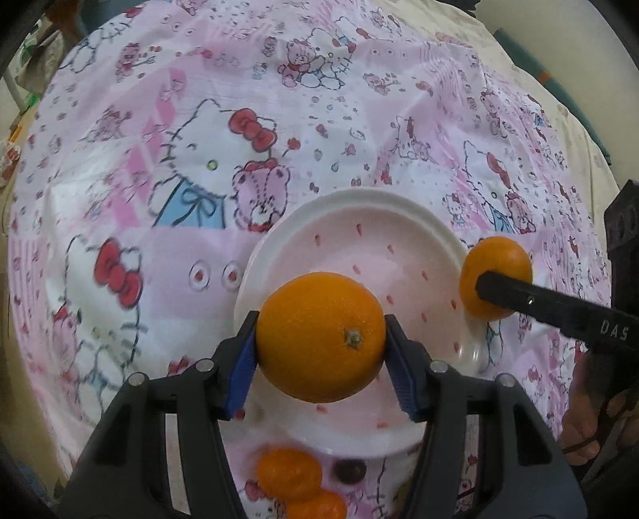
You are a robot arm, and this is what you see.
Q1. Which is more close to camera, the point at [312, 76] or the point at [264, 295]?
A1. the point at [264, 295]

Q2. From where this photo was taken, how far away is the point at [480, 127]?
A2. 28 cm

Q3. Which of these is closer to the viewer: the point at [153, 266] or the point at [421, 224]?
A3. the point at [153, 266]

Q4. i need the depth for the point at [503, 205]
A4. 25 cm

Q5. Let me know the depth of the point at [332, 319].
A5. 9 cm

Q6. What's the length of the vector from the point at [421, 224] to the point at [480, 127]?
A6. 25 cm

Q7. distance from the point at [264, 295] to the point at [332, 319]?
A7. 7 cm

